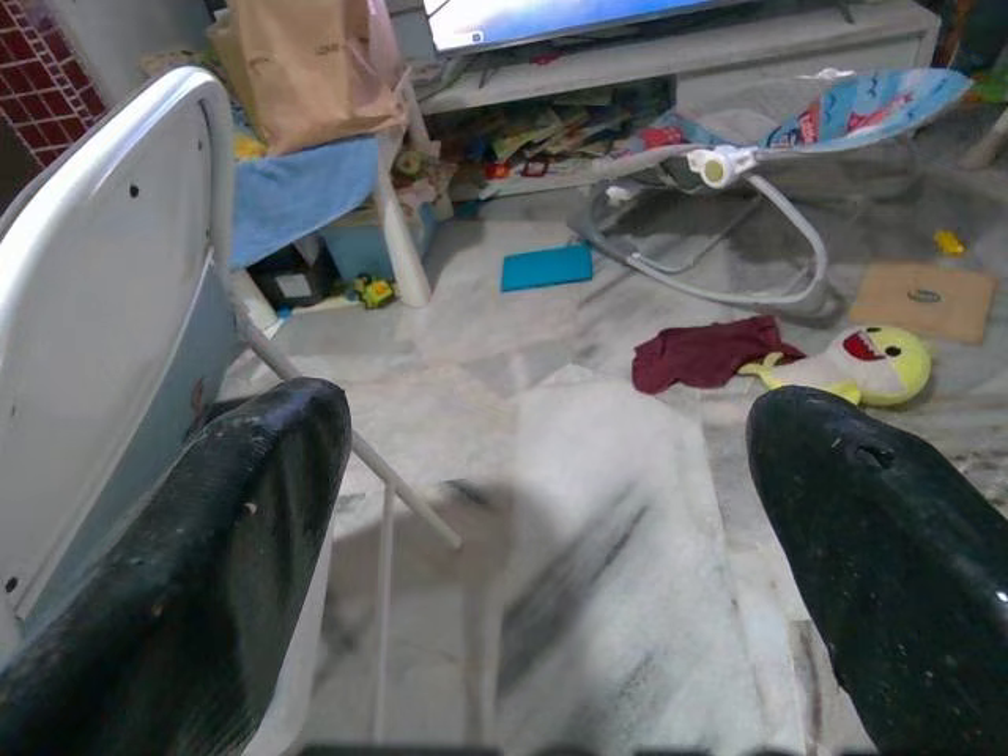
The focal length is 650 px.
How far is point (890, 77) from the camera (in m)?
1.14
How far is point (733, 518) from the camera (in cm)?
89.9
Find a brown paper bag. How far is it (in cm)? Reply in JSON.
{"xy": [320, 90], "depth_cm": 114.0}
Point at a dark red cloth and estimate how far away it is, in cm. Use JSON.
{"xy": [701, 358], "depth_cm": 113.2}
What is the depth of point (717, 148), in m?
1.09
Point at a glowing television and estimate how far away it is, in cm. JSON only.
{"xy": [463, 24], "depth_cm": 163.5}
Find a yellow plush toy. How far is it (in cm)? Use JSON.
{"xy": [876, 366], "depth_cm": 94.9}
